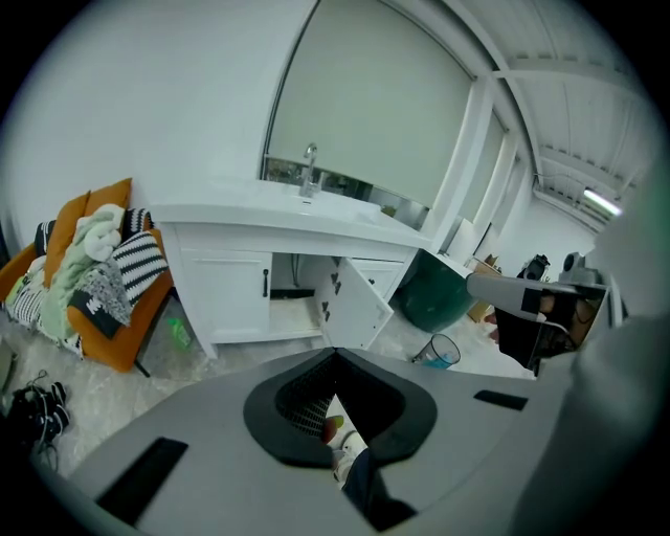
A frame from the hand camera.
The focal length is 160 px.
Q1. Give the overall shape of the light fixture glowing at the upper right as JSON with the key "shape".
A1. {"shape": "long and straight"}

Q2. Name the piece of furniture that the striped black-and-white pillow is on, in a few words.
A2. The orange sofa

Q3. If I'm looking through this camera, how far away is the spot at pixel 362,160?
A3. About 97.8 cm.

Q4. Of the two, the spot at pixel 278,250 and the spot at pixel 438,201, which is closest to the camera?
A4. The spot at pixel 278,250.

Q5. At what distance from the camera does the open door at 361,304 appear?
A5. About 50.8 cm.

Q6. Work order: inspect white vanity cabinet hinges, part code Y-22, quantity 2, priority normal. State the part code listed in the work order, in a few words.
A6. Part code Y-22

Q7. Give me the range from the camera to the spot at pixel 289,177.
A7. About 95.3 cm.

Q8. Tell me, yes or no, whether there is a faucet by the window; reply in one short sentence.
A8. Yes, there is a faucet by the window.

